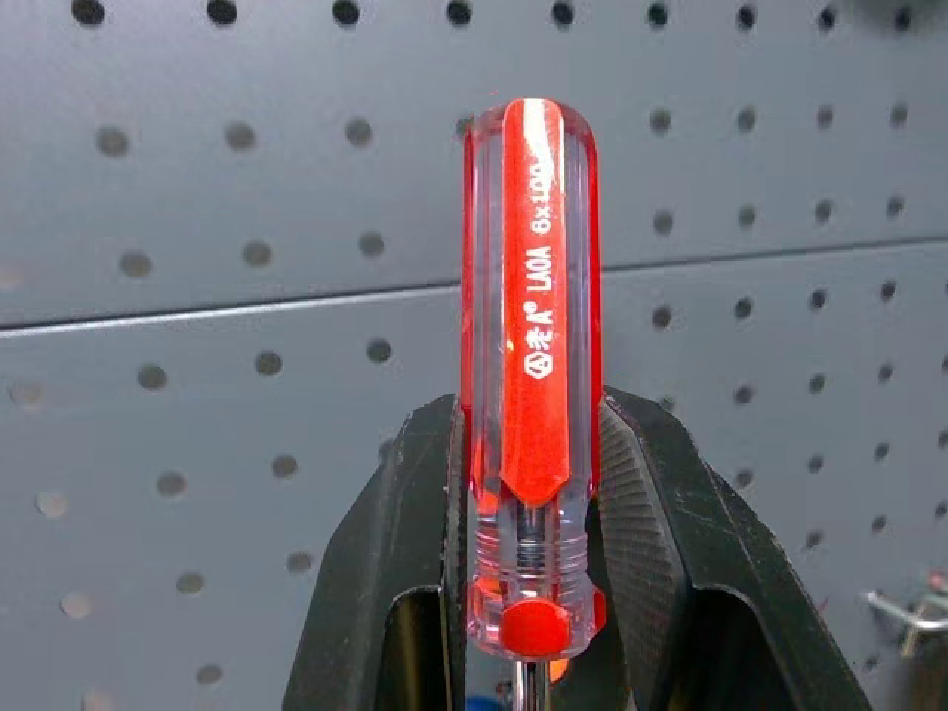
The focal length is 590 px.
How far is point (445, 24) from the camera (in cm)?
14.7
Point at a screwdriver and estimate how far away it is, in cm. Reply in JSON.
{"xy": [531, 326], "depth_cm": 9.0}
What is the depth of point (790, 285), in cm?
18.3
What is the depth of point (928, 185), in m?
0.190
